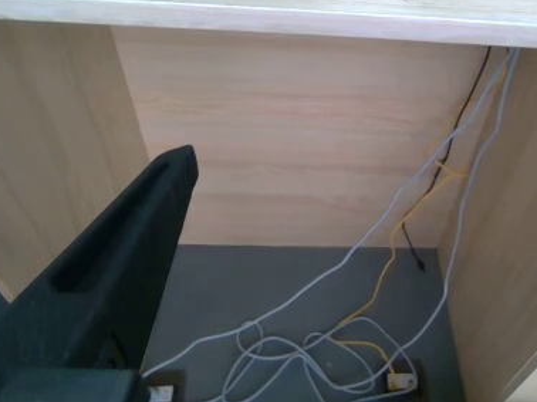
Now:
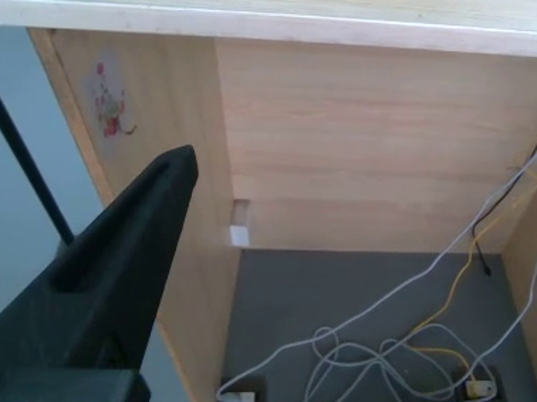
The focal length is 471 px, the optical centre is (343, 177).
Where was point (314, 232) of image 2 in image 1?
[244, 226]
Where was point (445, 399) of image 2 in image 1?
[365, 392]
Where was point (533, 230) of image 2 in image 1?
[457, 223]
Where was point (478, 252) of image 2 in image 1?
[409, 246]
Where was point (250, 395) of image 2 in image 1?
[168, 389]
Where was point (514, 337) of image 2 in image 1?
[439, 329]
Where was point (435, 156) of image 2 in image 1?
[351, 149]
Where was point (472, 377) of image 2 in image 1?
[390, 369]
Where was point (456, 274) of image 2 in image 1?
[382, 268]
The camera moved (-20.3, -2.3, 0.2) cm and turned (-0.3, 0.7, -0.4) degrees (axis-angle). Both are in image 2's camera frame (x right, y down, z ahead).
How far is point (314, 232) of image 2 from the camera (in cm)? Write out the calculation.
Match in image 1: (244, 226)
Lens distortion: small
Corrected for the turn = (244, 226) rotated by (0.3, -0.7, 0.4) degrees = (238, 223)
Disparity in x = 238 - 314 = -76 px
Pixels from centre = 238 - 343 = -105 px
Depth = (focal length · move right - pixels from centre · move ahead) / disparity = (471 · (-20.3) - (-105) · 0.2) / (-76) = (-9561.3 - (-21)) / (-76) = -9540.3 / (-76) = 125.5 cm
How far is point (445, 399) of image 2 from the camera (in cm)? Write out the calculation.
Match in image 1: (365, 392)
Lens distortion: small
Corrected for the turn = (365, 392) rotated by (0.3, -0.7, 0.4) degrees = (358, 389)
Disparity in x = 358 - 445 = -87 px
Pixels from centre = 358 - 343 = 15 px
Depth = (focal length · move right - pixels from centre · move ahead) / disparity = (471 · (-20.3) - 15 · 0.2) / (-87) = (-9561.3 - 3) / (-87) = -9564.3 / (-87) = 109.9 cm
